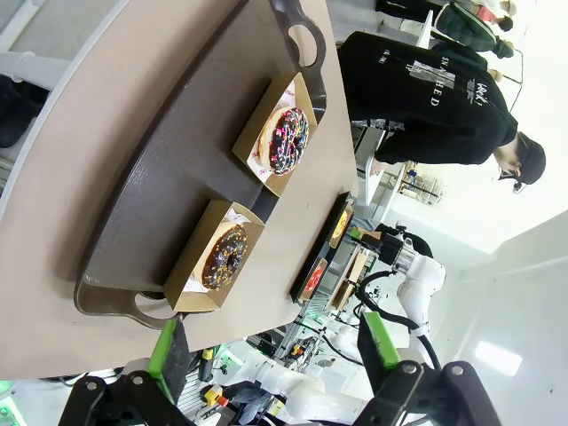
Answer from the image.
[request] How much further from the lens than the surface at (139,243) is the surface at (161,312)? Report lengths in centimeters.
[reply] It's 7.6cm farther away.
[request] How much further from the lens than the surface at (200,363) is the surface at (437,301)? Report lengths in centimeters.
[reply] It's 398.9cm farther away.
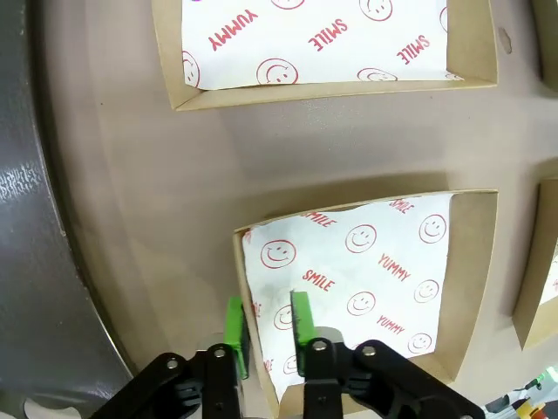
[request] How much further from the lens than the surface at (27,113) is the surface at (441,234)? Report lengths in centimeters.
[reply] It's 4.5cm farther away.
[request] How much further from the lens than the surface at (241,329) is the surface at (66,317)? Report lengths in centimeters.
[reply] It's 4.6cm farther away.
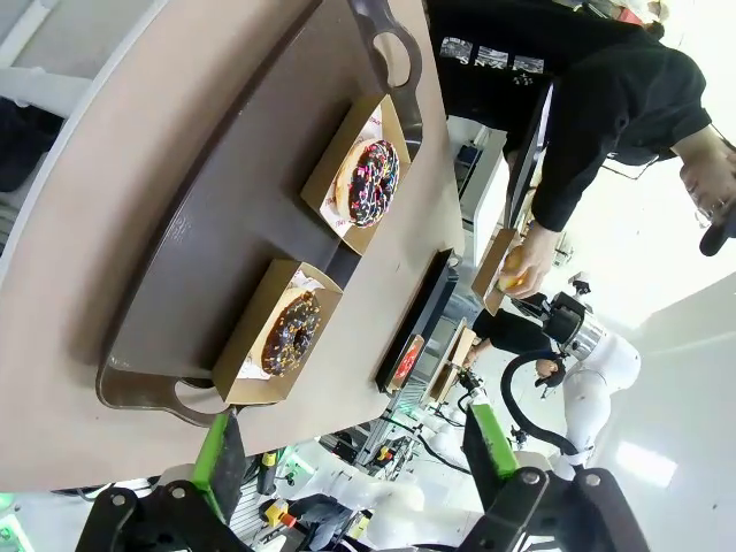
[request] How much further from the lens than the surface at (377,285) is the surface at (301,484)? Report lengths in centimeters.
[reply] It's 39.2cm farther away.
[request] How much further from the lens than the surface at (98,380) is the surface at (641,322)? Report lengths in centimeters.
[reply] It's 399.4cm farther away.
